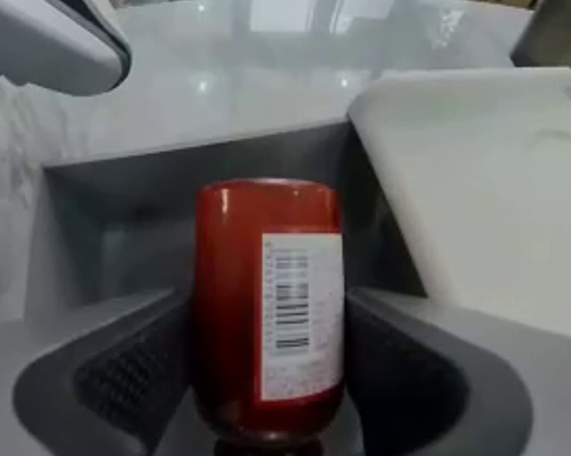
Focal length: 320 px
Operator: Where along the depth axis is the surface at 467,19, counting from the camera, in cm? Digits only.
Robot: 28.0
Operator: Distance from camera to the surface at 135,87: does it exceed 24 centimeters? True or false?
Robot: False.
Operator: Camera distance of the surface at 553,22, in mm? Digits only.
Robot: 199
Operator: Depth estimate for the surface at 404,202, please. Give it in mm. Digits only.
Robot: 97
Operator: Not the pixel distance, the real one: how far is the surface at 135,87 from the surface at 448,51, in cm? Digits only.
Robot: 27.5
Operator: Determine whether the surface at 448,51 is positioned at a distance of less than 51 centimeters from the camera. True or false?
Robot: True.
